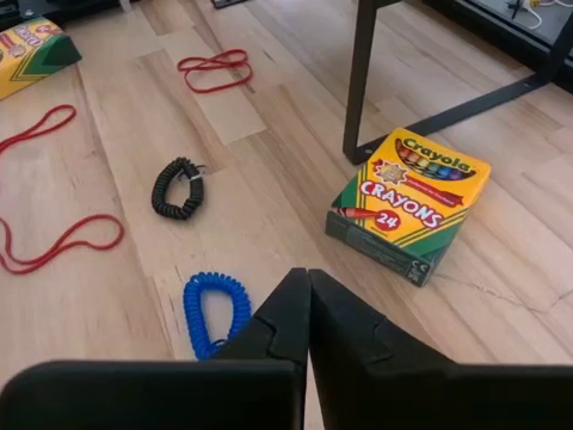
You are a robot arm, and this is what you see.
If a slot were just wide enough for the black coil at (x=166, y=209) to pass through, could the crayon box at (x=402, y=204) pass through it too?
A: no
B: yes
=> A
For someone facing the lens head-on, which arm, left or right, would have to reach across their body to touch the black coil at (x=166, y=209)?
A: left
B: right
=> A
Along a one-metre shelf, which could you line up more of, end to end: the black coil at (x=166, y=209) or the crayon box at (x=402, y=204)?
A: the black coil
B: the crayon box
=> A
